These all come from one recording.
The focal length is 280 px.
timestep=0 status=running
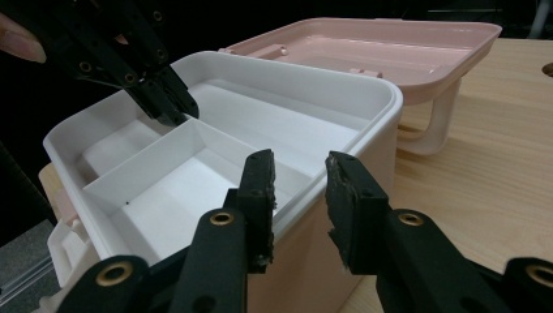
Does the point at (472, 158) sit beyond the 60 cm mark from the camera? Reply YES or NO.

NO

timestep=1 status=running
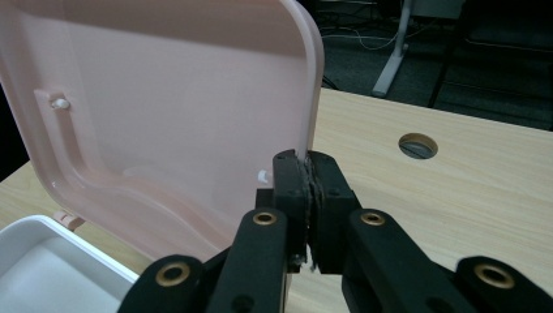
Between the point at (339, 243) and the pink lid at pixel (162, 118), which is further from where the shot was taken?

pink lid at pixel (162, 118)

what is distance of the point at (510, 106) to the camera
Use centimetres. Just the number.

126.6

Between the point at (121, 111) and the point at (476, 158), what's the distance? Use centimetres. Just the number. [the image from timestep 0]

32.6

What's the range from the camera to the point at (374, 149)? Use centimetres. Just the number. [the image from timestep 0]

12.5

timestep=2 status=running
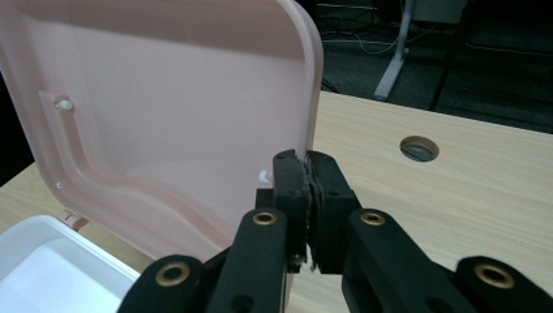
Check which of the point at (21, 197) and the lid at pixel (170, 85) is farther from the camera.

point at (21, 197)

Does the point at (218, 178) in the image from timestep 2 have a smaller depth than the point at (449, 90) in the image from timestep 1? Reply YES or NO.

YES

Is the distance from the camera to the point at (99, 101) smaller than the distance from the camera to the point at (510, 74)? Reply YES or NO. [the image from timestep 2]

YES

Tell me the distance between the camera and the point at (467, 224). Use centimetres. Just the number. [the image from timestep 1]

30.3

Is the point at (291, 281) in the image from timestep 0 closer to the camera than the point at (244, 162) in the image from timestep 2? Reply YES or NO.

YES

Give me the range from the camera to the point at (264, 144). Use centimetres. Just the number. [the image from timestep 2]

14.3

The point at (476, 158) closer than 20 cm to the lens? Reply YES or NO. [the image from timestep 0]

NO

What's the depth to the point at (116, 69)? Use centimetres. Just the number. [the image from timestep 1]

18.4

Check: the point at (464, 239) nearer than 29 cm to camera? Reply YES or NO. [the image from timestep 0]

YES

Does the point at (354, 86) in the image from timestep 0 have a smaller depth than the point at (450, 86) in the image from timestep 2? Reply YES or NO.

YES

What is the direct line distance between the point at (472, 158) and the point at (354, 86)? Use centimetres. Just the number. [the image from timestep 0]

17.3

